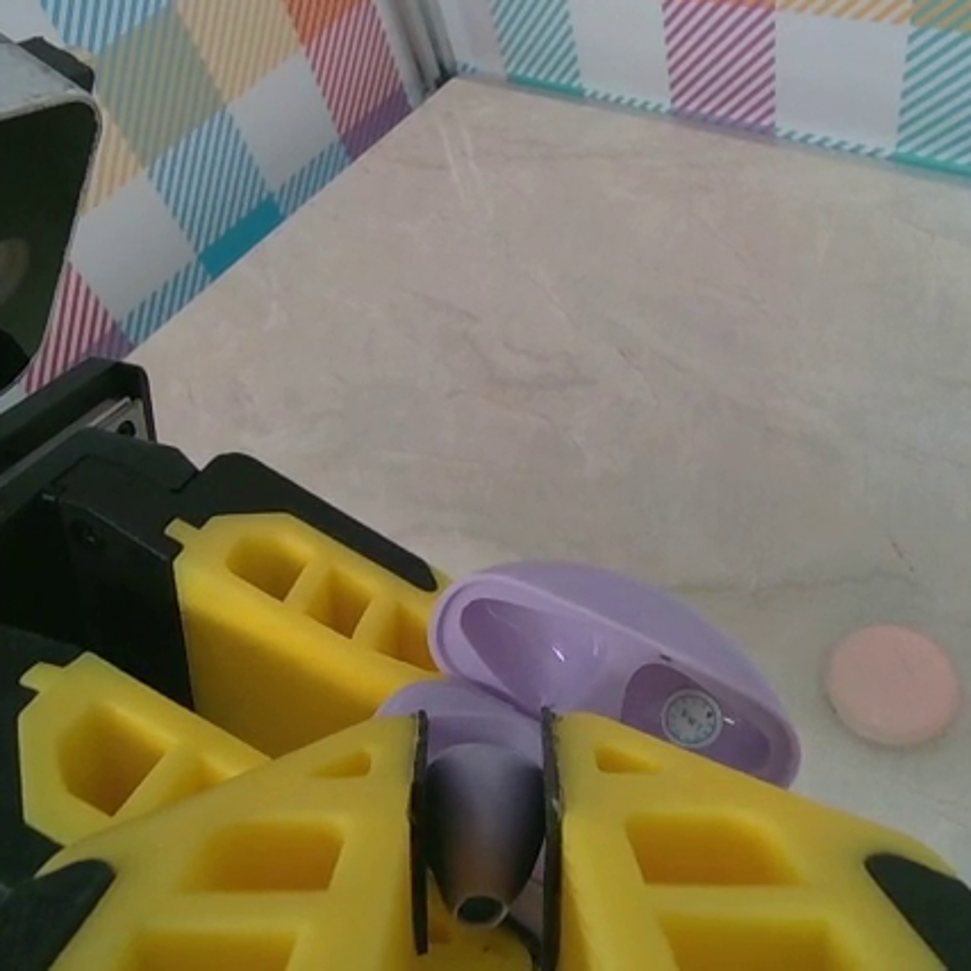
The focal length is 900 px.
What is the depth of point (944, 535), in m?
0.409
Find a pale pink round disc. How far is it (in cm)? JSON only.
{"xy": [892, 685], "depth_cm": 35.6}
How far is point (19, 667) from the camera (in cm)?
9.9
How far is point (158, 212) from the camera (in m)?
0.704
